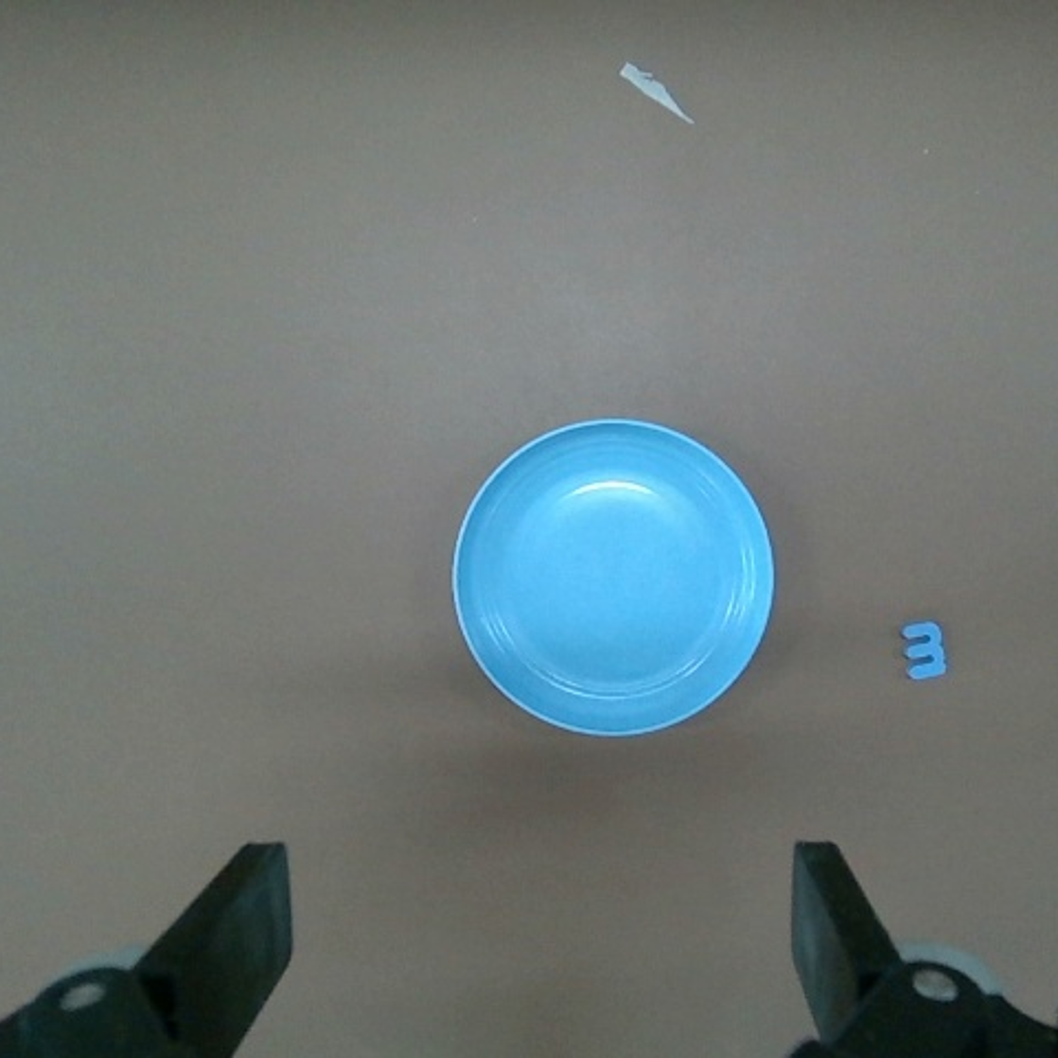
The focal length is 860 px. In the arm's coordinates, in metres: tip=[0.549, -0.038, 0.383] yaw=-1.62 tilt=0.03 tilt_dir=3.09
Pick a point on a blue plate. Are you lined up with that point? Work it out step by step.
Blue plate: at (613, 556)
Going straight down, the gripper lands at: (582, 564)
Offset right in the image ≈ 0.021 m
Offset up in the image ≈ 0.005 m
Image right, in the arm's axes = (cos(yaw), sin(yaw)) = (cos(-1.62), sin(-1.62)) = (-0.049, -0.999)
Image up, in the arm's axes = (-sin(yaw), cos(yaw)) = (0.999, -0.049)
Move = offset right × image right + offset up × image up = 0.021 × (-0.049, -0.999) + 0.005 × (0.999, -0.049) = (0.004, -0.021) m
New position = tip + move = (0.549, -0.038) + (0.004, -0.021) = (0.553, -0.059) m
Length of the move = √(0.004² + (-0.021)²) = 0.021 m
Lined up (within 0.02 m)? 0.021 ≥ 0.02, so no
